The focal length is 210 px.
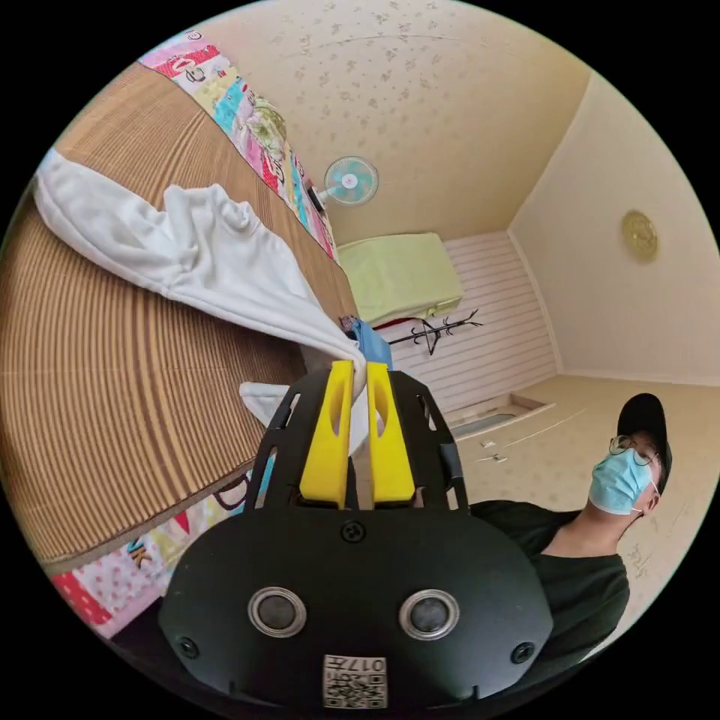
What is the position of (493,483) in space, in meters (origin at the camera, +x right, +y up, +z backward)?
(0.754, -0.662, -0.961)

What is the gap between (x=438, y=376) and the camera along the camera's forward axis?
244.6cm

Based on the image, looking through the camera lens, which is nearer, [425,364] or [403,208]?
[403,208]

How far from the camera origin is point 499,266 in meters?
2.26

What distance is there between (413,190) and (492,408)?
2546 millimetres

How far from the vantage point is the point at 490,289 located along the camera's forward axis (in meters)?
2.29

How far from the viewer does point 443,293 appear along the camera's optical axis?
6.781 feet

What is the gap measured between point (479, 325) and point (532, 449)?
5.539 feet

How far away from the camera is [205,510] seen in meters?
0.17

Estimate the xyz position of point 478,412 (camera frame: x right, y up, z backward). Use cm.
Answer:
(145.7, -55.9, -236.5)

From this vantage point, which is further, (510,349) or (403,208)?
(510,349)

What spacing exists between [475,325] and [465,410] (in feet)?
3.45

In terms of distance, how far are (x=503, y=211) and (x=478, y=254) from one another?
2.197 ft

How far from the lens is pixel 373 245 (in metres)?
2.05

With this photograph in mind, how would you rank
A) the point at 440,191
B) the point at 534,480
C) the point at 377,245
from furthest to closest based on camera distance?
the point at 377,245 > the point at 440,191 > the point at 534,480

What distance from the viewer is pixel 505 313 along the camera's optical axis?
228.4 centimetres

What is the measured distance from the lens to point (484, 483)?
1.00m

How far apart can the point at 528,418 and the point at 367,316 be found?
5.939 feet

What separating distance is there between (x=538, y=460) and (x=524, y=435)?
14.55 inches

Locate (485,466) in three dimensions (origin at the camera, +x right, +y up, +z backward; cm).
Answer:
(80.5, -64.6, -114.8)

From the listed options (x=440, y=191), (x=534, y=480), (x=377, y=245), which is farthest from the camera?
(x=377, y=245)

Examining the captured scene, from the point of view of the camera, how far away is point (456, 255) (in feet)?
7.63
